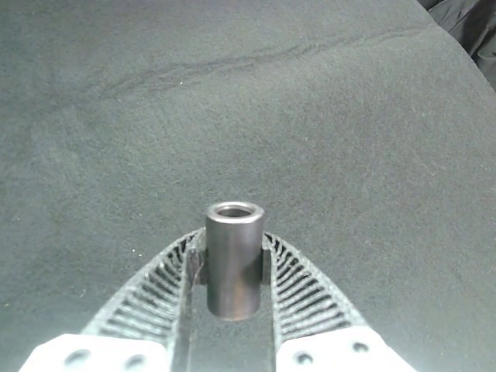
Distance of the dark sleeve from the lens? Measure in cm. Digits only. 11.6
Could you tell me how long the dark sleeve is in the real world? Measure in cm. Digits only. 4.1
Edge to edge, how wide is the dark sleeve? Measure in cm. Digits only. 2.2
